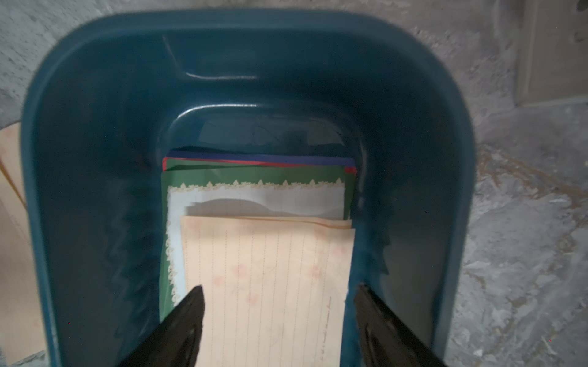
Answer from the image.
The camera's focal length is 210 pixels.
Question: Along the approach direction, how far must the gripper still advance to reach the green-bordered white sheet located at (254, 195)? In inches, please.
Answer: 1.6 inches.

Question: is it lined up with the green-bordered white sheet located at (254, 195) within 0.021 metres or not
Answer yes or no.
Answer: No.

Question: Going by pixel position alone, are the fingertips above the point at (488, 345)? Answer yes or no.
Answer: Yes.

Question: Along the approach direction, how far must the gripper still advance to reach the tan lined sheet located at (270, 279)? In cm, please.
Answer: 2.5 centimetres.

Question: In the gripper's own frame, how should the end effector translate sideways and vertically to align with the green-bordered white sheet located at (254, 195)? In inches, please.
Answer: 0.7 inches to the left and 1.1 inches up.

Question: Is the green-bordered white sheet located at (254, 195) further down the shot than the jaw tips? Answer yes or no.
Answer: No.

